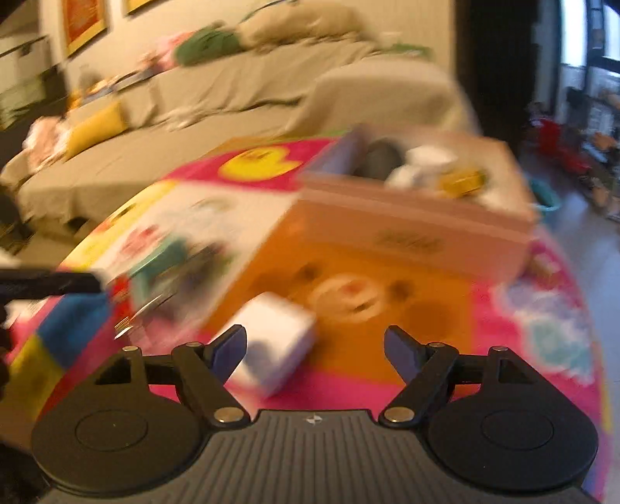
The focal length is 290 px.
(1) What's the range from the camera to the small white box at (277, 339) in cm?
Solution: The small white box at (277, 339) is at a depth of 16.3 cm.
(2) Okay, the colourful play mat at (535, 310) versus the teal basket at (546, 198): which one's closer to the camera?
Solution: Weighing the colourful play mat at (535, 310) against the teal basket at (546, 198) for camera distance, the nearer is the colourful play mat.
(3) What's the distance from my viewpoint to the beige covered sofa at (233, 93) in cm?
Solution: In this image, the depth of the beige covered sofa at (233, 93) is roughly 105.2 cm.
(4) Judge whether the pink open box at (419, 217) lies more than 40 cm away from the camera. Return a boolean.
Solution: False
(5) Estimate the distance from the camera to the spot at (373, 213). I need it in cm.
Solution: The distance between the lens and the spot at (373, 213) is 21.3 cm.
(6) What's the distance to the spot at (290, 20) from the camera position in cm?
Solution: The z-distance from the camera to the spot at (290, 20) is 79.6 cm.
